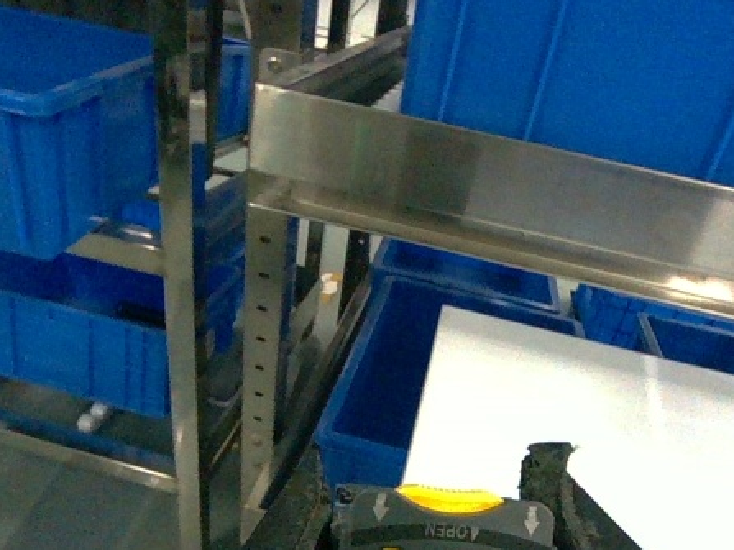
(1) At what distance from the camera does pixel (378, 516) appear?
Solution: 8.2 centimeters
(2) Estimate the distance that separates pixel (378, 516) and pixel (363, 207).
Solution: 48.2 centimeters
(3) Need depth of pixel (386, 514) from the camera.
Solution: 8.2 centimeters
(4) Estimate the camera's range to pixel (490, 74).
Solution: 49.6 centimeters
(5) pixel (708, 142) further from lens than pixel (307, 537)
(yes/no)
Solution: yes
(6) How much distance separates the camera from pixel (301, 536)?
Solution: 7.3 centimeters
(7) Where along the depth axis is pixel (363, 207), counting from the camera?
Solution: 55.6 centimeters
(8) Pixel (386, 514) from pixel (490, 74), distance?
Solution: 45.9 centimeters
